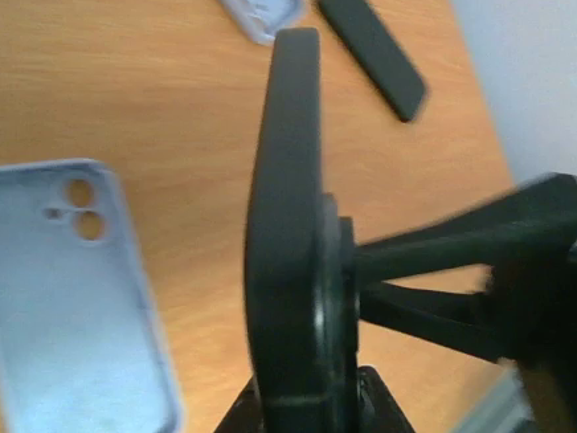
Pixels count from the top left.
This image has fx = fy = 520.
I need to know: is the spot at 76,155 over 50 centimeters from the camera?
no
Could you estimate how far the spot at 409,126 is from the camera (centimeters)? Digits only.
50.2
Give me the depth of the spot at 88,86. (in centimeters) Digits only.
29.0
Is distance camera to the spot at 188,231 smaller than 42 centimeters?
yes
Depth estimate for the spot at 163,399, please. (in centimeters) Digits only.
27.3
